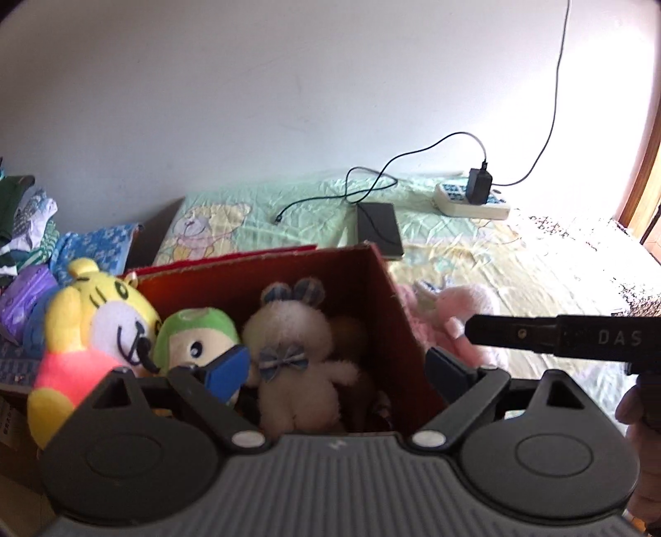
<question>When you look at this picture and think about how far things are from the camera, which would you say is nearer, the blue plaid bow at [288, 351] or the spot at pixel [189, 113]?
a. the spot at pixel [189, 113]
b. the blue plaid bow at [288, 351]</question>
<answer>b</answer>
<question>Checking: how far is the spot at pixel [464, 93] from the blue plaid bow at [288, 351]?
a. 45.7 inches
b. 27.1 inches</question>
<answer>b</answer>
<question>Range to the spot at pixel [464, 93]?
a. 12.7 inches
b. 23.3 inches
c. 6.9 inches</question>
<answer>b</answer>
